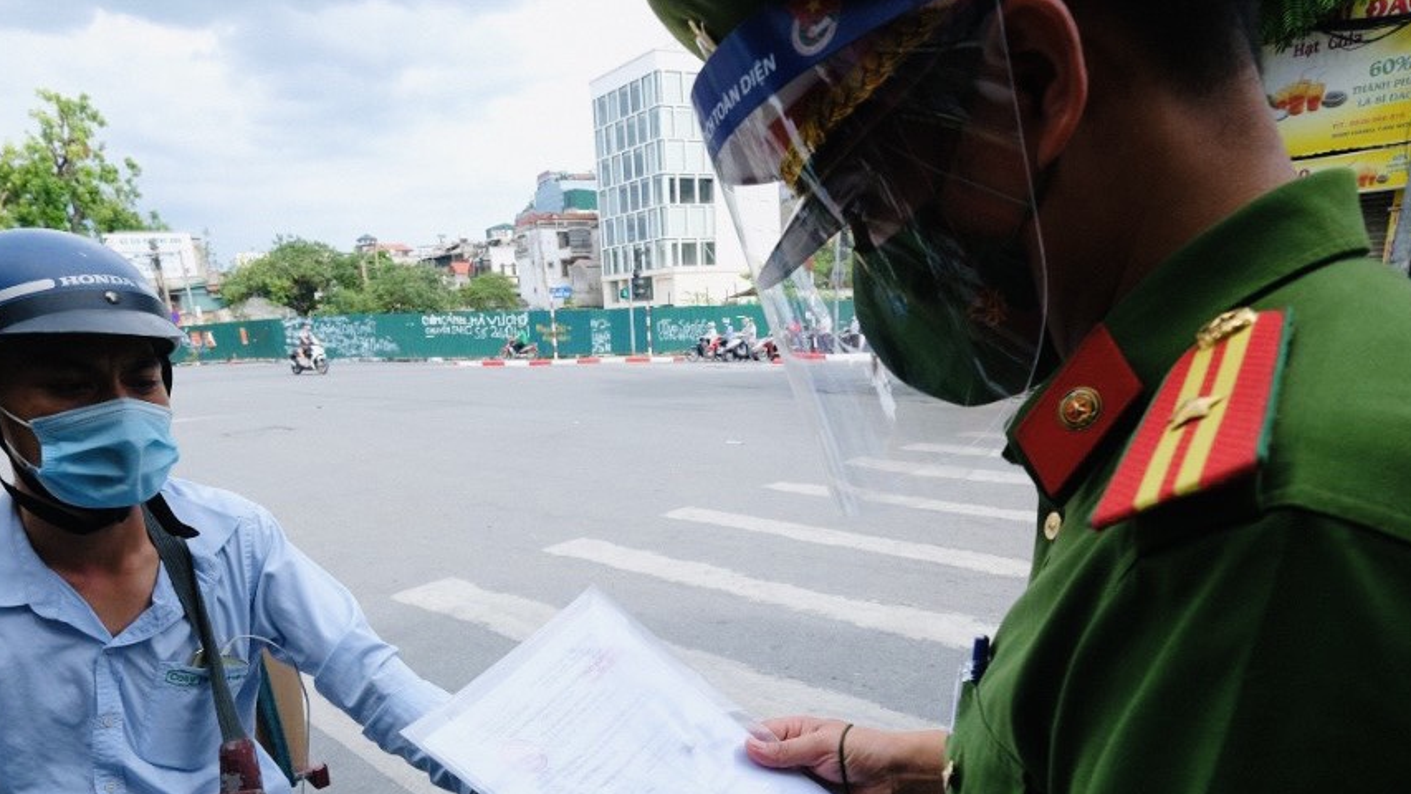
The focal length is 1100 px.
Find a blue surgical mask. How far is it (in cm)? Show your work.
Location: (101, 454)
Endpoints: (9, 455), (176, 450)
Apparent size = √((176 - 9)² + (455 - 450)²) = 167 px
True size ≈ 14.3 cm
Distance from the camera = focal length × true size / apparent size = 1100 × 14.3 / 167 = 94.2 cm
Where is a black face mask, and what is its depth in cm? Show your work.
Location: (953, 311)
Endpoints: (857, 247), (1036, 368)
Apparent size = √((1036 - 857)² + (368 - 247)²) = 216 px
True size ≈ 11.8 cm
Distance from the camera = focal length × true size / apparent size = 1100 × 11.8 / 216 = 60.1 cm
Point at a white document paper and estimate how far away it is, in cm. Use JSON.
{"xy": [652, 784], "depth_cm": 74.5}
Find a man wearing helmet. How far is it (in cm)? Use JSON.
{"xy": [47, 675], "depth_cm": 89.9}
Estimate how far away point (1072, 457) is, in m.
0.52
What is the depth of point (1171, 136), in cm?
49.0
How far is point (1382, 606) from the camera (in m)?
0.37
